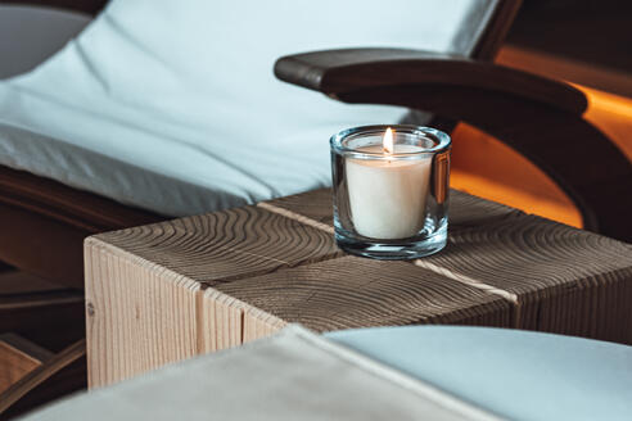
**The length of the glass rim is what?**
Roughly 3.3 inches

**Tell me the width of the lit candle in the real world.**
Roughly 2.1 inches

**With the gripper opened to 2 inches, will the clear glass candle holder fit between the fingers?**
No

